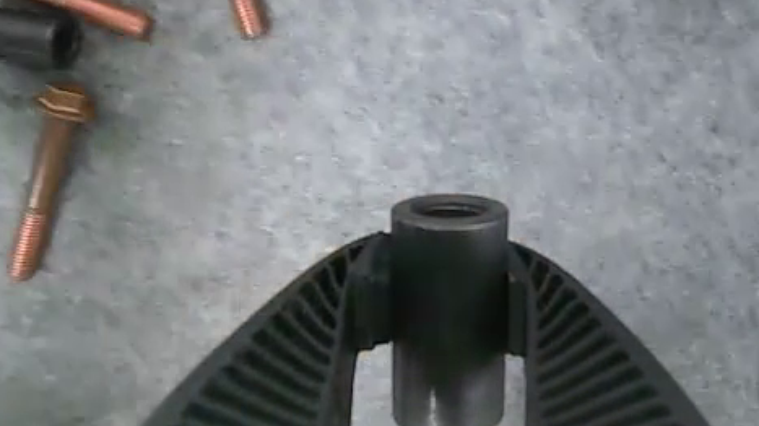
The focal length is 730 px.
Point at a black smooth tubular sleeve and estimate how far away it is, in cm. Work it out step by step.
Location: (39, 38)
Endpoints: (16, 62), (19, 8)
Size in the image = √((19 - 16)² + (62 - 8)²) = 54 px
Actual size ≈ 1.8 cm
Distance = focal length × actual size / size in the image = 730 × 1.8 / 54 = 24.3 cm
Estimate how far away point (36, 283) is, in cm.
27.1
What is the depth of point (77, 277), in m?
0.270
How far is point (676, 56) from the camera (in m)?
0.248
